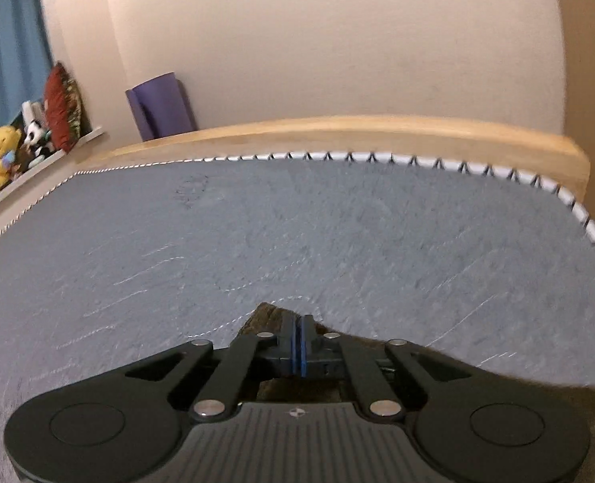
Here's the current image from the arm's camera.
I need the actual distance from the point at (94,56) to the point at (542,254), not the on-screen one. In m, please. Looks like 1.536 m.
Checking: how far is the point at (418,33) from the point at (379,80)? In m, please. It comes to 0.167 m.
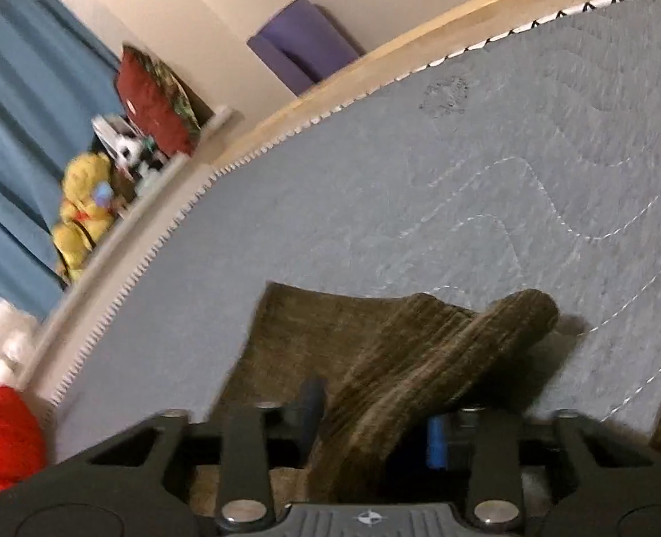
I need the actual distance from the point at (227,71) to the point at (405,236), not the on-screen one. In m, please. Looks like 1.190 m.
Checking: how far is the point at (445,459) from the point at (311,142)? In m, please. It comes to 0.621 m.
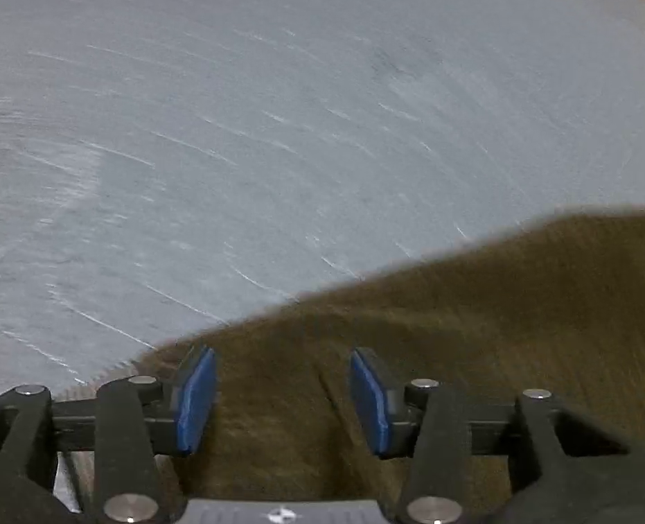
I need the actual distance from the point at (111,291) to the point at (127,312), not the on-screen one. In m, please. Looks like 0.018 m.
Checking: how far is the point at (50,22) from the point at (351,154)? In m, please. It comes to 0.363 m.
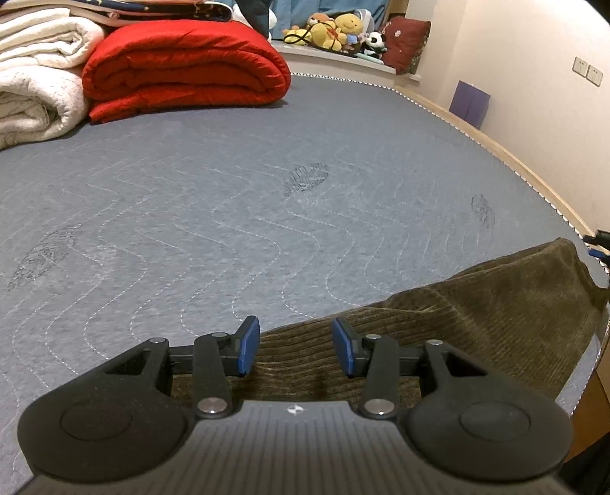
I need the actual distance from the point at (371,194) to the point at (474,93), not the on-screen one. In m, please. Looks like 1.254 m.
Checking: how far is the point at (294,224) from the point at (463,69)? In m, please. It comes to 1.690 m.
